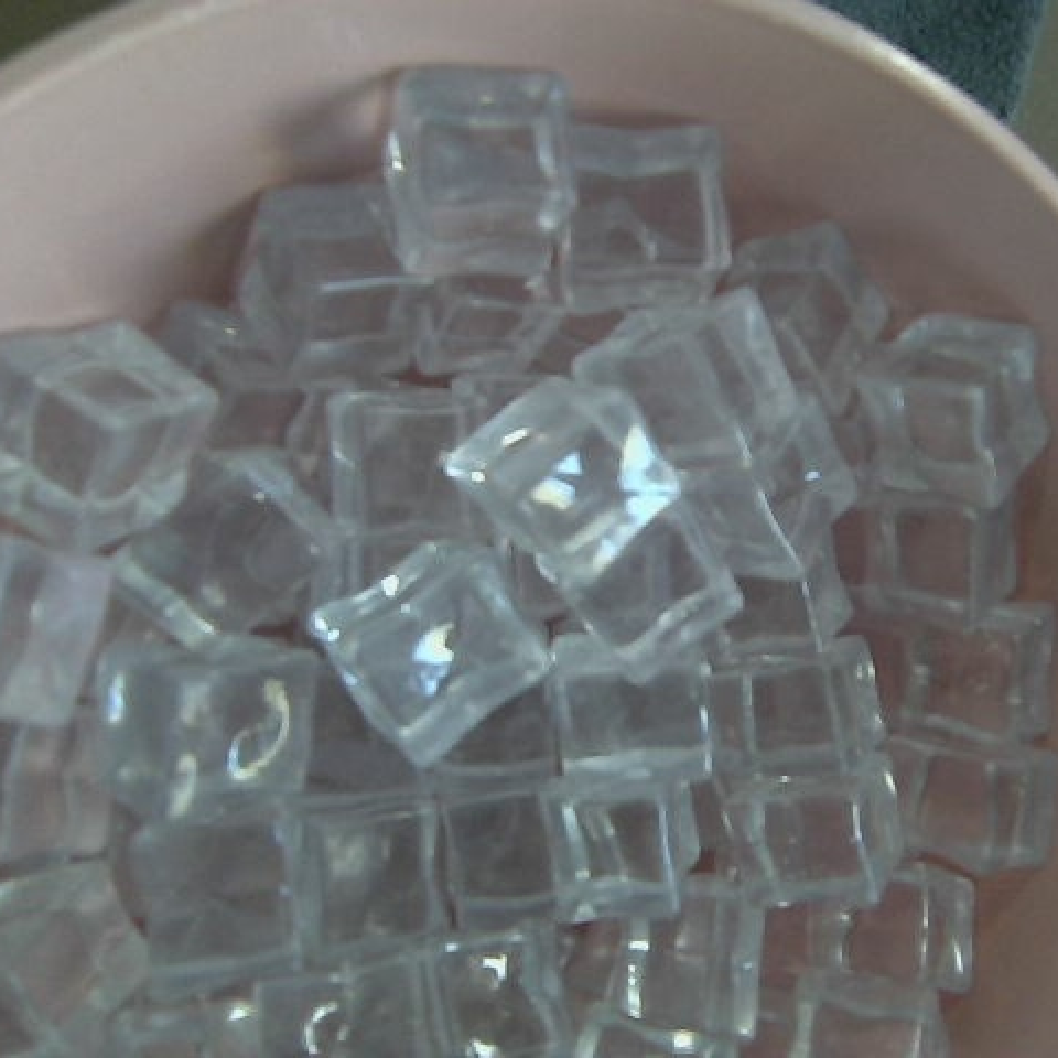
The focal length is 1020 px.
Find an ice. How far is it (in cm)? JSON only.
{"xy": [91, 419], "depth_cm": 13.1}
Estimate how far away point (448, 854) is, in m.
0.161
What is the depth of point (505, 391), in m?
0.151
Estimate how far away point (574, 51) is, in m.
0.129
